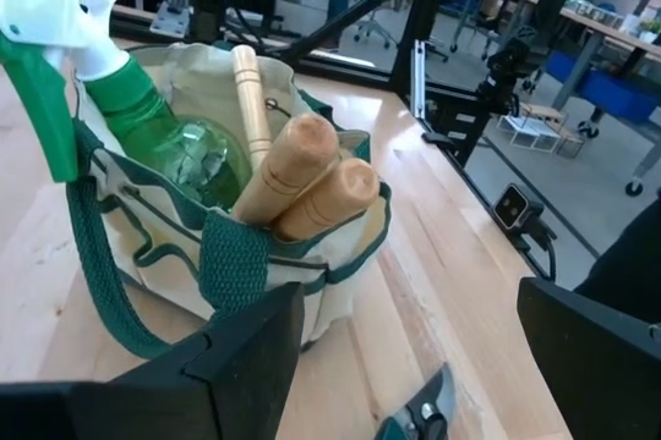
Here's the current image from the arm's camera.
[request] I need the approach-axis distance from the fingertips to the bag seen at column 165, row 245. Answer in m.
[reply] 0.079 m.
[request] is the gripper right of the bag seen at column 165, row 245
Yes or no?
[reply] Yes.
